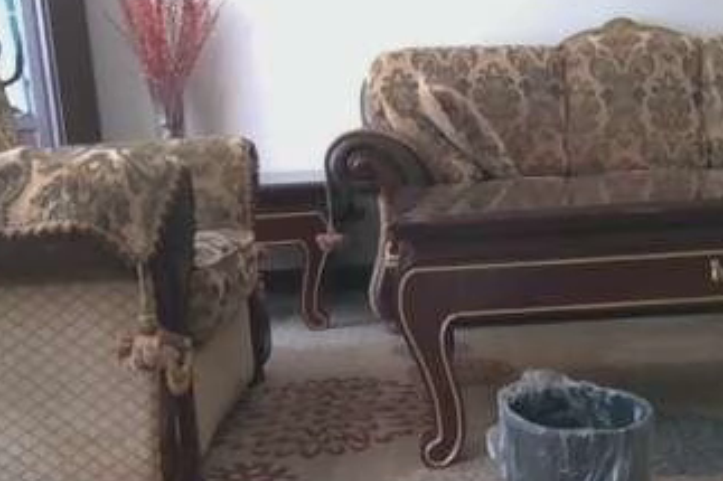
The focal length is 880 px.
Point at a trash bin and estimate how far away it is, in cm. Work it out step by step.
Location: (567, 441)
Edge pixels: (505, 476), (650, 474)
Size in pixels = √((650 − 505)² + (476 − 474)²) = 145 px
Real size ≈ 19.9 cm
Distance = focal length × real size / size in pixels = 880 × 19.9 / 145 = 120.8 cm
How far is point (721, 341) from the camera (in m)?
2.54
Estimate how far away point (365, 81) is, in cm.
340.8
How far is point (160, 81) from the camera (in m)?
3.42
